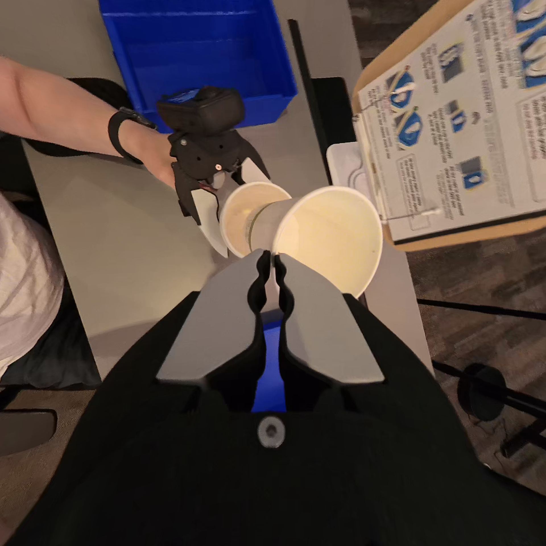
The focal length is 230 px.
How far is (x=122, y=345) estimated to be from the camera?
44.1cm

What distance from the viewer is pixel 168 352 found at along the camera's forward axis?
69mm

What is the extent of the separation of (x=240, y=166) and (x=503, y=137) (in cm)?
35.1

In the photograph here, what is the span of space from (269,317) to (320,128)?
475 mm

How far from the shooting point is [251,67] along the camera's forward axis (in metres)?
0.514

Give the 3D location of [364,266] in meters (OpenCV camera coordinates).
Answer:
(0.070, -0.005, 0.174)

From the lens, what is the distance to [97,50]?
433mm

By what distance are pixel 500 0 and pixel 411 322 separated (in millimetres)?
597

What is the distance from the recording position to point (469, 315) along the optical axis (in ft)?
5.454

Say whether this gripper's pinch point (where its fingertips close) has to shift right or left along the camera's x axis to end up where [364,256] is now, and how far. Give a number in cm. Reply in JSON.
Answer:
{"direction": "right", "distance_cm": 7.0}

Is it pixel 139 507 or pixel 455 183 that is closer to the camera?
pixel 139 507

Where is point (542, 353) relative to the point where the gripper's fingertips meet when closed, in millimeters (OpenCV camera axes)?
(2215, 675, 1740)

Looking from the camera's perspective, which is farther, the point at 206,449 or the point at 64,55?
the point at 64,55

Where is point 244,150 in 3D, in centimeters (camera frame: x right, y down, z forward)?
(-3.5, -15.0, 28.0)

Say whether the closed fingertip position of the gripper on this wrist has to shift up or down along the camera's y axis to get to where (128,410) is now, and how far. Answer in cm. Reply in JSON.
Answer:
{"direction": "down", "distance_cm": 4.3}

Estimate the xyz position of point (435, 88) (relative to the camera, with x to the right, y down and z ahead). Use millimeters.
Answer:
(244, -277, 344)

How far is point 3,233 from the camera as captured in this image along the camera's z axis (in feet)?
1.207

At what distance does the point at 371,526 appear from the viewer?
0.038m

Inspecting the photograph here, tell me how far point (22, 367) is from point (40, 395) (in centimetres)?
73.8

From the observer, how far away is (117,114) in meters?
0.301

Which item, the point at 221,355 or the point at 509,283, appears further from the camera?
the point at 509,283

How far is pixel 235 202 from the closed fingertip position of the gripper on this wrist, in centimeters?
14.8

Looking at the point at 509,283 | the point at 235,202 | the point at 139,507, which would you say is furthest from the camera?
the point at 509,283

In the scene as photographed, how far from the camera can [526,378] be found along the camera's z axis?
1.822 meters

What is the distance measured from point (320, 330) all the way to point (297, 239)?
13.5 centimetres

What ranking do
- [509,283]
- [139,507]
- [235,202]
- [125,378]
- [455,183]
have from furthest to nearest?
[509,283] → [455,183] → [235,202] → [125,378] → [139,507]

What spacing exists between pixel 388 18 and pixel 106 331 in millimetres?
2353
